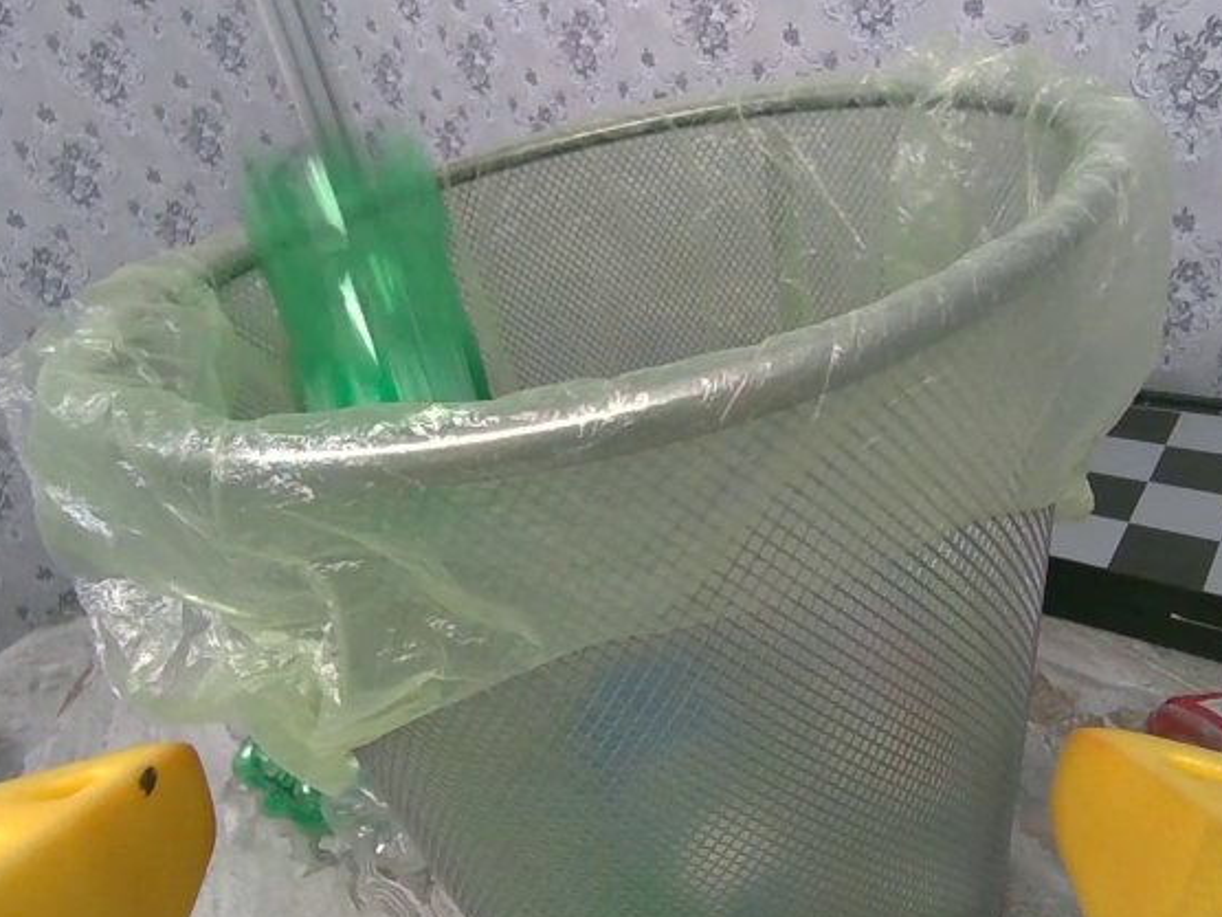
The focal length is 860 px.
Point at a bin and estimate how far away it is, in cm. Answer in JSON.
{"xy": [660, 627], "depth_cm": 15.1}
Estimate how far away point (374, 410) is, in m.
0.133
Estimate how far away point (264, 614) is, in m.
0.159
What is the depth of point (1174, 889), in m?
0.074
